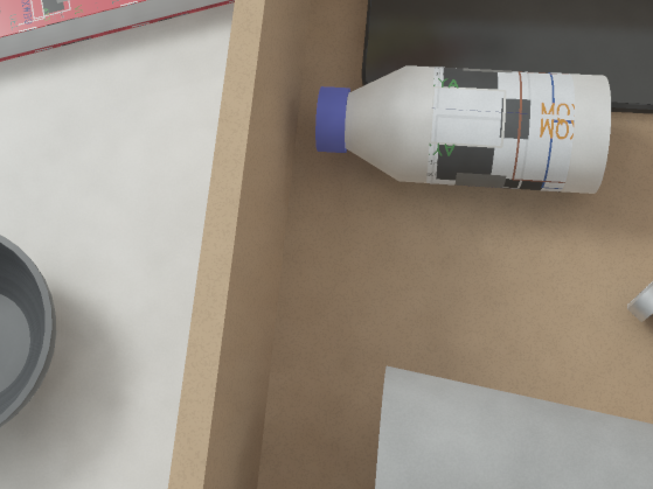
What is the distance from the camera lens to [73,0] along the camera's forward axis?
45.4 cm

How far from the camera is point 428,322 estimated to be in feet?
1.37

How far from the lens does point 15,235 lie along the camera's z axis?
44.8cm

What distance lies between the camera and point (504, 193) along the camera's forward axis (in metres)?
0.43

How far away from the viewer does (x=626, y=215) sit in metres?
0.42

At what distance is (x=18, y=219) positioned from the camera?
45.0 centimetres

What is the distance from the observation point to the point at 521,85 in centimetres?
39.1

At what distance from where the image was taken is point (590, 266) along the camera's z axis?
420mm
